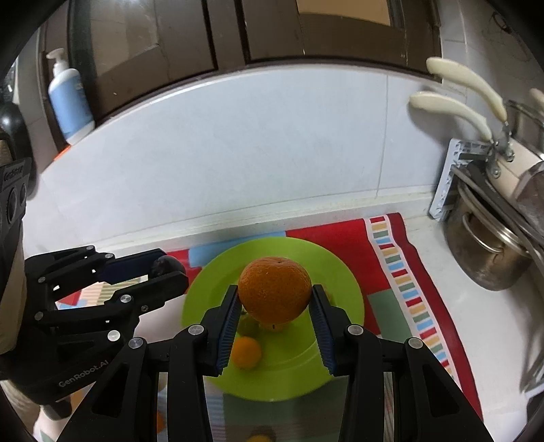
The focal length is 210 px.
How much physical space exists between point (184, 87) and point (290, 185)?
197 mm

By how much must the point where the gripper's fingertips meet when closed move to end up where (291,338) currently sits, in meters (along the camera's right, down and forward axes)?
(0.018, 0.080, 0.084)

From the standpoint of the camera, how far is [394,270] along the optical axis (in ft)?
0.858

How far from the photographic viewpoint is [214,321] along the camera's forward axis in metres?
0.081

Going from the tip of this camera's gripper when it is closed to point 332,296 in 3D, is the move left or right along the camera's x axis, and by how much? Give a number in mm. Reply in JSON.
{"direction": "right", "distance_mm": 68}

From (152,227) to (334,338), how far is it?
0.332 meters

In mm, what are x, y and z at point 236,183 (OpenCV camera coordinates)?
(-53, -69, 276)

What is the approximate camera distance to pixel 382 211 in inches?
12.31

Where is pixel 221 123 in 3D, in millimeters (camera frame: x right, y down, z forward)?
(-64, -130, 218)

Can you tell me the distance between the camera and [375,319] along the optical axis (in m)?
0.217

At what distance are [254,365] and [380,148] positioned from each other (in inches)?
12.54

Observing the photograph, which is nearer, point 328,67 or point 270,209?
point 328,67

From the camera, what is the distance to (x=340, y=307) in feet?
0.734

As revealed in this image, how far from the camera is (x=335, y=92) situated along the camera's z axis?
7.96 inches

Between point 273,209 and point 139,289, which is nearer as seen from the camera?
point 139,289

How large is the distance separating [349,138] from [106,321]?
30.5 centimetres

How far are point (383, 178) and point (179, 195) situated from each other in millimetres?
311

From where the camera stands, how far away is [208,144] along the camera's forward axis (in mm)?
234

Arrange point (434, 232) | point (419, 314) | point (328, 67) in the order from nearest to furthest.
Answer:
point (328, 67), point (419, 314), point (434, 232)

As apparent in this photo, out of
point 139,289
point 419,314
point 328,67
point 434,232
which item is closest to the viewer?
point 139,289

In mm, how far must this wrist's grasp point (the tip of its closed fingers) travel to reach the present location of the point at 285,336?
118

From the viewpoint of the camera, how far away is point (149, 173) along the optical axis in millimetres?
244

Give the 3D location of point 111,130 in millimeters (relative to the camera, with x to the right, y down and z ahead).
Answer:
(-217, -138, 189)

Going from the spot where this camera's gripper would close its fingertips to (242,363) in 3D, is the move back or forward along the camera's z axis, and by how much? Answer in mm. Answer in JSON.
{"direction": "forward", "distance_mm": 50}

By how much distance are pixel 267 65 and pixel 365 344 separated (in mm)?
308

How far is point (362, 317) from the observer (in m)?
0.203

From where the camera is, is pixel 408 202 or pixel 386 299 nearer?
pixel 386 299
